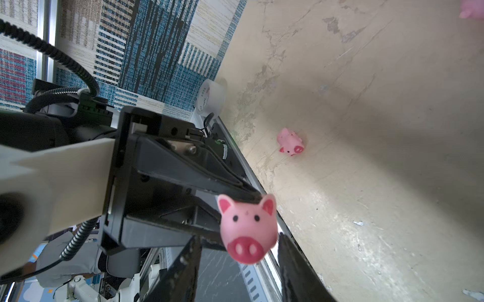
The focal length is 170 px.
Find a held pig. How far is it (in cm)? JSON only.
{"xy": [247, 229], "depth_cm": 8.5}
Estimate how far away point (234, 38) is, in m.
0.493
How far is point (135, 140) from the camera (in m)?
0.110
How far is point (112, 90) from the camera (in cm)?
53.9
